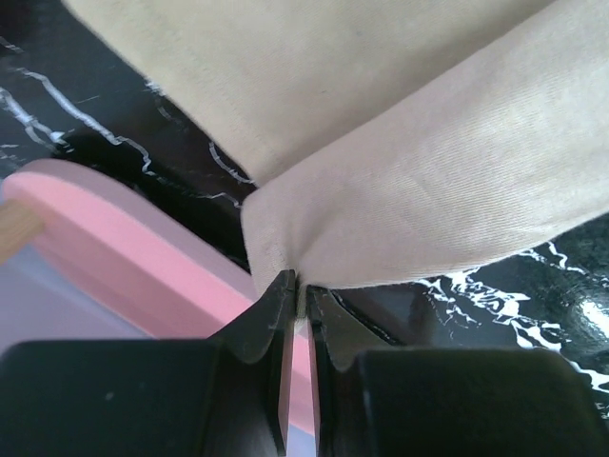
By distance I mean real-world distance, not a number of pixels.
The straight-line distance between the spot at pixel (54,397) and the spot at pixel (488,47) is 117 mm.
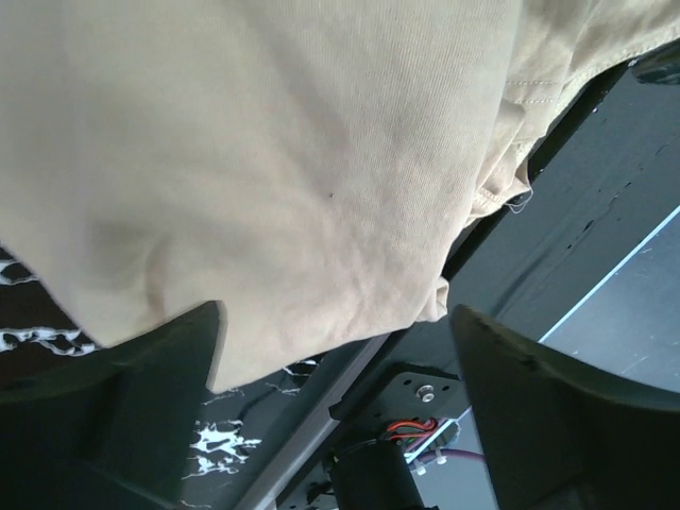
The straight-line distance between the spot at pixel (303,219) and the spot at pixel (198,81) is 61 mm.
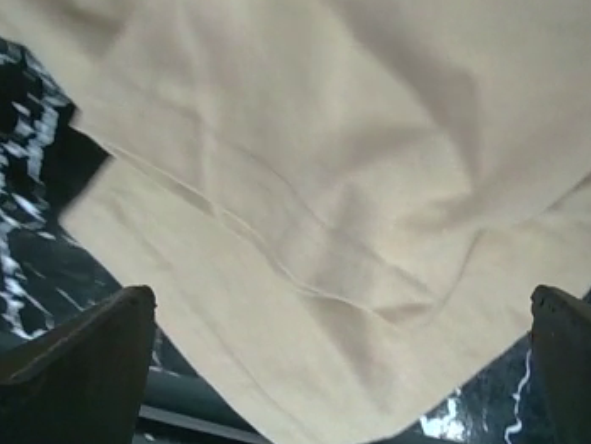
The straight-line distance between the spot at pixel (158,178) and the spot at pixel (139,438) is 166 mm.
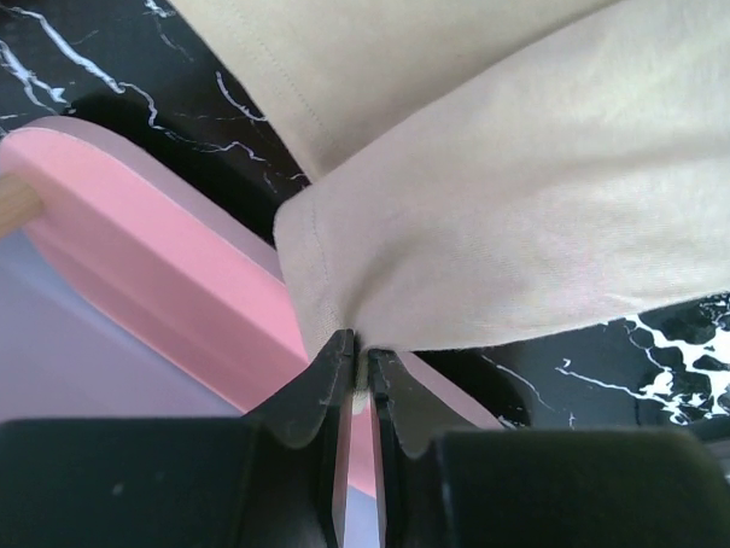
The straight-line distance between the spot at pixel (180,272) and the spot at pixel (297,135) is 119 mm.
